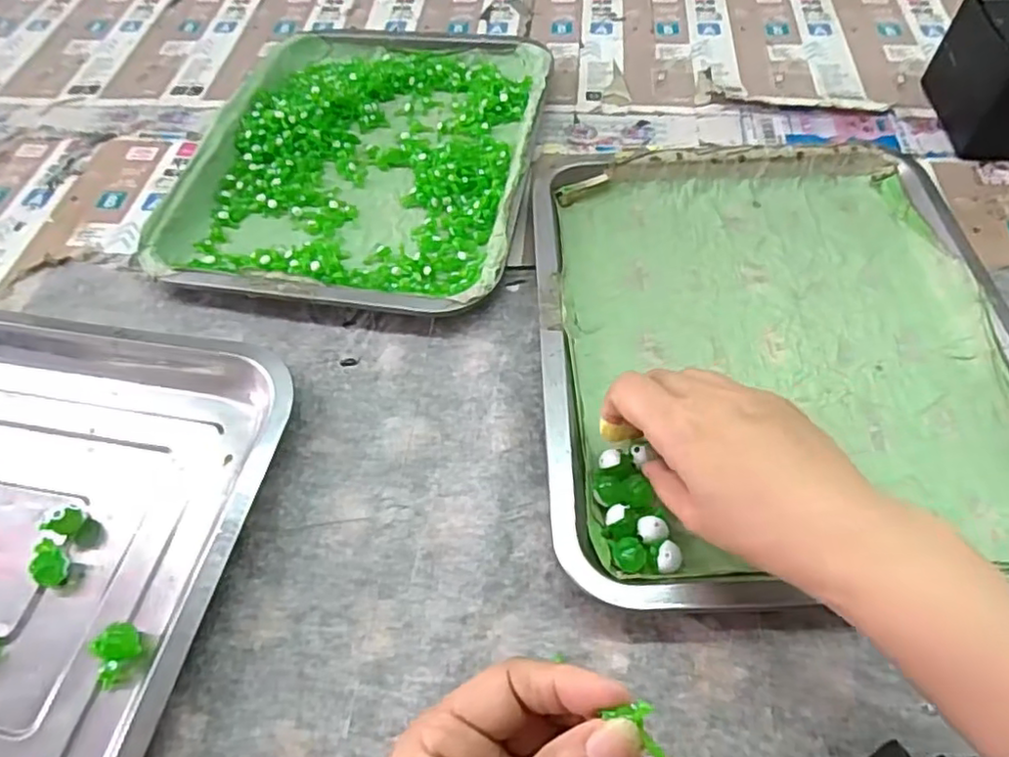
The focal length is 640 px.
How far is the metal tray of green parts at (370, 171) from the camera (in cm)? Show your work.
Endpoints: (143, 227), (513, 224)
Actual span ≈ 27.6 cm
Span in the image = √((513 − 143)² + (227 − 224)²) = 370 px
Distance = focal length × actual span / span in the image = 640 × 27.6 / 370 = 47.7 cm
